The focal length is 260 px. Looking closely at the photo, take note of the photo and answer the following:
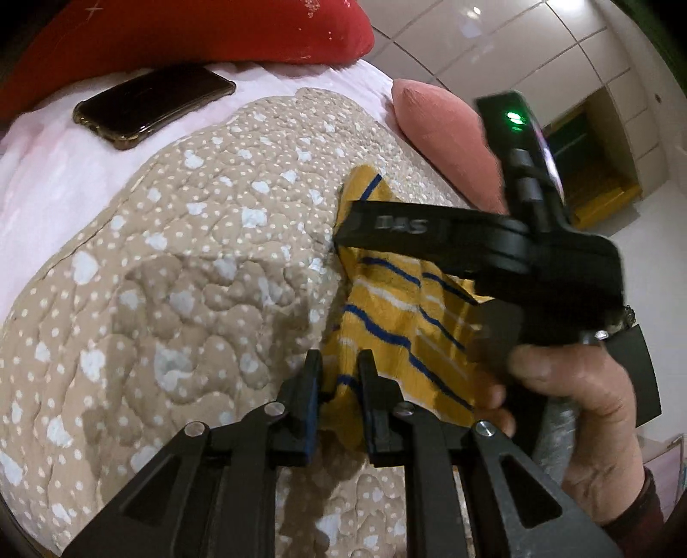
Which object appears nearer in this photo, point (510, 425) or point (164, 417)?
point (164, 417)

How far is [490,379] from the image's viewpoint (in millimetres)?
121

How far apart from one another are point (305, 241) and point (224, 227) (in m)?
0.053

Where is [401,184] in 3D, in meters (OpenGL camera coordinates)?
(0.081, 0.138, -0.325)

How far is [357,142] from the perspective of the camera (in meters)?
0.297

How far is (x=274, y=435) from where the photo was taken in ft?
0.226

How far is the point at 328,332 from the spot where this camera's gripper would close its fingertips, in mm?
19

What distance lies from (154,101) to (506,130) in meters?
0.244

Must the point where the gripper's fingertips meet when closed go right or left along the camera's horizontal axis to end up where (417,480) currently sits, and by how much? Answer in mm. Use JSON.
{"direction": "right", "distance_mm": 18}

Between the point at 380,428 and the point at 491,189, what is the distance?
0.566 metres

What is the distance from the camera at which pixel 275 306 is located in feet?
0.423

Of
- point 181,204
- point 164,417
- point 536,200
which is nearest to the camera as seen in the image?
point 164,417

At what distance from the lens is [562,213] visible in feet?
0.279

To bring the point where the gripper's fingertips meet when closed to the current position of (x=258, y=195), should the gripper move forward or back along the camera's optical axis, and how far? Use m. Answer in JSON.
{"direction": "forward", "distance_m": 0.024}

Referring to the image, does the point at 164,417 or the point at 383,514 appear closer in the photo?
the point at 164,417

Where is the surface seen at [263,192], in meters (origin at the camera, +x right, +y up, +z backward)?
(-0.049, 0.062, -0.157)

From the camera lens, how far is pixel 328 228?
7.27 inches

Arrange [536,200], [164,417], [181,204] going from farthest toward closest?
[181,204] → [536,200] → [164,417]

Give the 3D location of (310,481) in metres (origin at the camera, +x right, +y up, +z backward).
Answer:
(-0.013, -0.085, -0.095)

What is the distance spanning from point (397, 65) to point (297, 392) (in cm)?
211.4

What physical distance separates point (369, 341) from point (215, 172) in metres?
0.135

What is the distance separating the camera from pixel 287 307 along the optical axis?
13.4 centimetres

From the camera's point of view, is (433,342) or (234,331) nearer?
(234,331)

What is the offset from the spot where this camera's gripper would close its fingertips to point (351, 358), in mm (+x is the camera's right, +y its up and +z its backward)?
(6, 1, 6)

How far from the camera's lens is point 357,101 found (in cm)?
41.2

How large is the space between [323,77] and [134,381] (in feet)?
1.784

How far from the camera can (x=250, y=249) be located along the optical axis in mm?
134
